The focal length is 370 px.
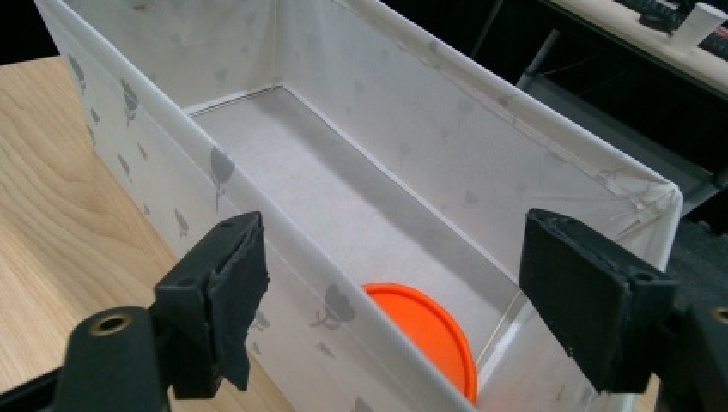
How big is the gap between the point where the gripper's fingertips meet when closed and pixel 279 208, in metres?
0.08

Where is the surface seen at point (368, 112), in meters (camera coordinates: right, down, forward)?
(0.006, -0.120, 0.480)

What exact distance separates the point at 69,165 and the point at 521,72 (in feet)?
6.51

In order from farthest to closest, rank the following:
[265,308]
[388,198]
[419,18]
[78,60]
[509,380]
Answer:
[419,18], [388,198], [509,380], [78,60], [265,308]

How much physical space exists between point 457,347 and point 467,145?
0.688ft

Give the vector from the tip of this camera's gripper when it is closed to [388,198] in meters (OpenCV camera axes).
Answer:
(0.023, -0.016, 0.357)

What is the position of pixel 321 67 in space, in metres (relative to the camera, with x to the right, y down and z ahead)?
(-0.055, -0.184, 0.498)

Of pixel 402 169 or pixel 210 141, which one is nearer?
pixel 210 141

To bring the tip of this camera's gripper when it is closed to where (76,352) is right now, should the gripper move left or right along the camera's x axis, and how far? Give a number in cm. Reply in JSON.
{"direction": "left", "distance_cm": 5.1}

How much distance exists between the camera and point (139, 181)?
31.1 centimetres

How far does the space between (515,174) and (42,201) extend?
469mm

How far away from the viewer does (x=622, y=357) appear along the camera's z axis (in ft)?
0.22

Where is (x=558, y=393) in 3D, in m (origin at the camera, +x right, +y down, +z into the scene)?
(0.114, 0.110, 0.216)

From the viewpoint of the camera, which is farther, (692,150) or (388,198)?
(692,150)

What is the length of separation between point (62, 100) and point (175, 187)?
325 millimetres

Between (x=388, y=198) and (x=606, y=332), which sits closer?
(x=606, y=332)

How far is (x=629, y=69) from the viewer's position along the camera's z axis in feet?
2.78

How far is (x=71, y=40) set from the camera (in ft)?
0.85

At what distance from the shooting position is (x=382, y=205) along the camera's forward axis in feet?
1.51

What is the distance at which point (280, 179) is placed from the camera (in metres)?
0.45

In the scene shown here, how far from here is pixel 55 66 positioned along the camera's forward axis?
474mm

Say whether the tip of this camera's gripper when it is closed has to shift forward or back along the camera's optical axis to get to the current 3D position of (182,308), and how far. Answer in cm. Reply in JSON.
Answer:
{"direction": "back", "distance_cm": 4.8}

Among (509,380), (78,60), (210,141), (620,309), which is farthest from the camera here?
(509,380)

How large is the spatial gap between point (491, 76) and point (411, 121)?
118 mm

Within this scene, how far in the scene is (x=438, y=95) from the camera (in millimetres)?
404

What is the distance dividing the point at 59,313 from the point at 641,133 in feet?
5.96

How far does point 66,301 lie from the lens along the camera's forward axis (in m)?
0.31
